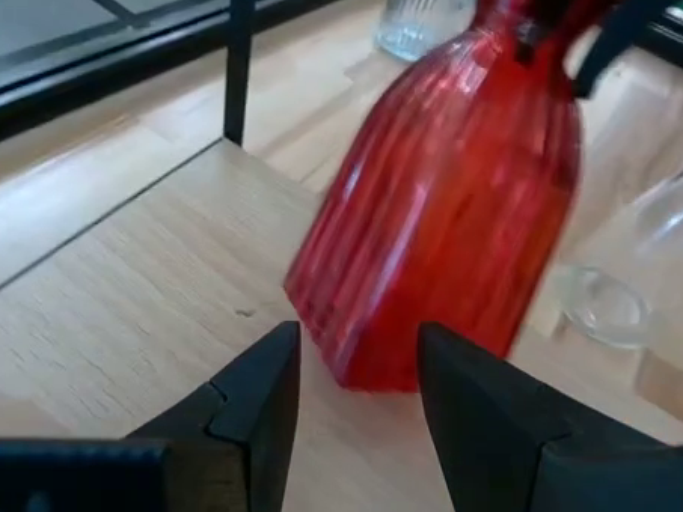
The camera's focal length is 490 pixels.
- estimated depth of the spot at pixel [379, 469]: 14 centimetres.
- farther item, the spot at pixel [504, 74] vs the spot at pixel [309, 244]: The spot at pixel [309, 244].
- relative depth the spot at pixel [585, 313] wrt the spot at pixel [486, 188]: 15 centimetres.
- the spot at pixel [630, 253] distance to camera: 25 centimetres.
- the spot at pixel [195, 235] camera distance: 18 centimetres.
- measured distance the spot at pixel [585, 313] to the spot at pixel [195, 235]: 21 centimetres.
